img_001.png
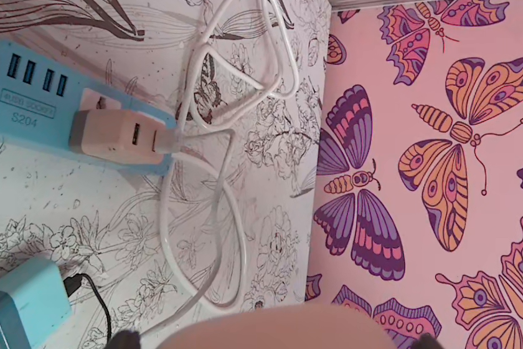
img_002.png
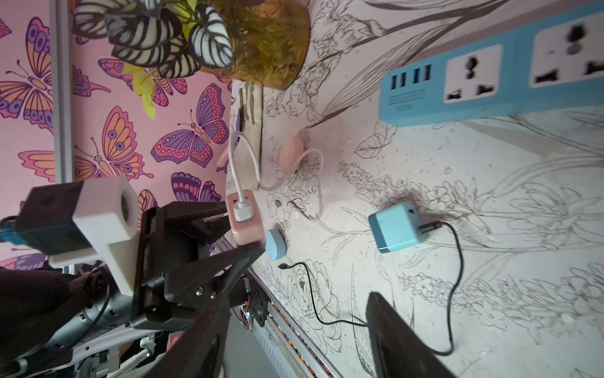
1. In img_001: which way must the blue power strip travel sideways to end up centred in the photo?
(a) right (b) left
a
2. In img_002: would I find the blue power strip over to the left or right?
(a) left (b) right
b
